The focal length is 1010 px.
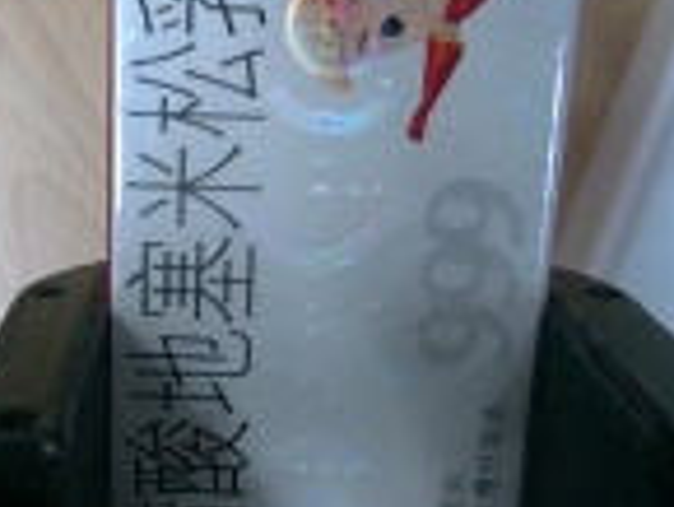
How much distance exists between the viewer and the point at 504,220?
0.09 metres

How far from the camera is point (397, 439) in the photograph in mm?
94

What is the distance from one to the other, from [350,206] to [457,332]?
15mm

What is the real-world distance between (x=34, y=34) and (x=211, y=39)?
11.0 cm

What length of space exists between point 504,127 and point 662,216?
130 mm

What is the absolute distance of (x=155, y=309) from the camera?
90 millimetres

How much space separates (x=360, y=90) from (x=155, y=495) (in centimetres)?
4.1

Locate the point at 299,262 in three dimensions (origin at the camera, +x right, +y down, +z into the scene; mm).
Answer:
(-4, 1, 91)

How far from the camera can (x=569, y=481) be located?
88 mm

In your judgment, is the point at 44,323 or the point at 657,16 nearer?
the point at 44,323

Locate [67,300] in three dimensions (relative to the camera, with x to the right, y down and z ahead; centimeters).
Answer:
(-2.5, 0.4, 9.1)

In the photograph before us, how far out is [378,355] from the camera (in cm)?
9.3

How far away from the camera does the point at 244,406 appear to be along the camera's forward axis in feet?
0.30

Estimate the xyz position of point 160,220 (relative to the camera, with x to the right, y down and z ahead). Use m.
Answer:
(-0.016, -0.003, 0.089)

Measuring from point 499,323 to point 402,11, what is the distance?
0.095 ft

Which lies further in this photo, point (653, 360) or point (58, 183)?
point (58, 183)

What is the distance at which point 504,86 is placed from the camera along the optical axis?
9.1 cm

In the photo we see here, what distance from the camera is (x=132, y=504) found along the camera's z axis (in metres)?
0.09

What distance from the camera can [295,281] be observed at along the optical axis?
0.09 m

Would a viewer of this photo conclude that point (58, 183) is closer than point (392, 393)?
No
